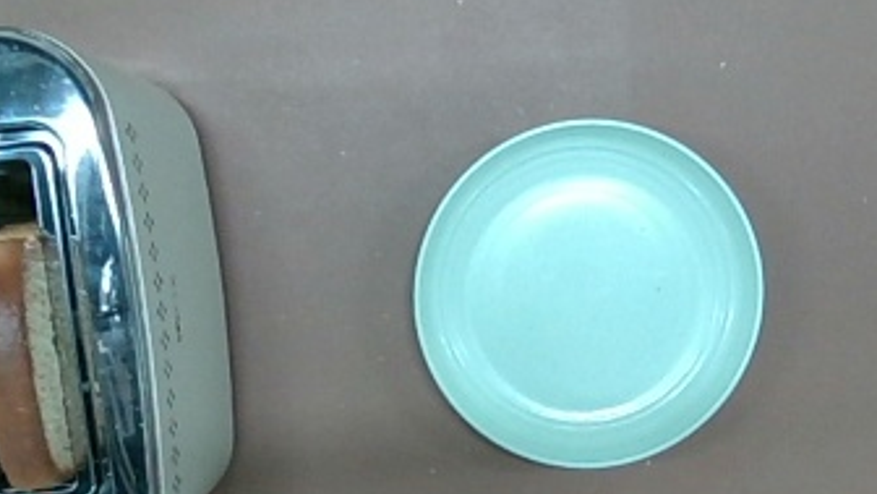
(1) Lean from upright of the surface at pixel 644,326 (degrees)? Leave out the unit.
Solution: 88
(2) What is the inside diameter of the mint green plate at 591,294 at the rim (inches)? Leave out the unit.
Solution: 7.2
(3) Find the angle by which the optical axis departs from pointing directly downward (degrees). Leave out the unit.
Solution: 2
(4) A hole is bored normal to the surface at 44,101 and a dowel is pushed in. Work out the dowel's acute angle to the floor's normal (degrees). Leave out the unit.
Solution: 9
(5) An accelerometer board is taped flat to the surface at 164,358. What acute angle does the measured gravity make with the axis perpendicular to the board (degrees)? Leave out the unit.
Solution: 89
